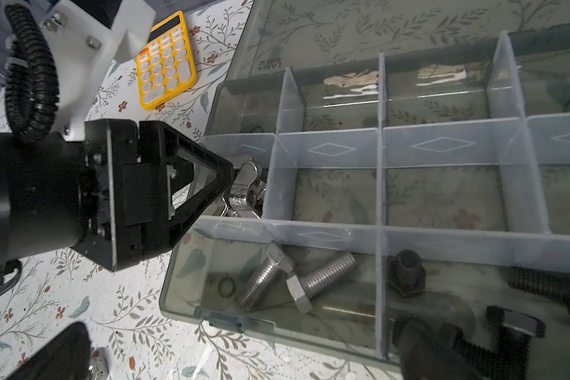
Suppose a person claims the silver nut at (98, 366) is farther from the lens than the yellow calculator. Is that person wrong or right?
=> Wrong.
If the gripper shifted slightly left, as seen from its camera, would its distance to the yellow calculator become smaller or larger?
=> Smaller.
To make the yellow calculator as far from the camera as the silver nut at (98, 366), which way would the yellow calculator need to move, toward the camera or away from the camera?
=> Toward the camera.
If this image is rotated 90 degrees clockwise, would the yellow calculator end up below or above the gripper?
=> Above.
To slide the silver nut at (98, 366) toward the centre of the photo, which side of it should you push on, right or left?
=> Left.
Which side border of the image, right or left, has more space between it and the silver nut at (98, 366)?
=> Right.
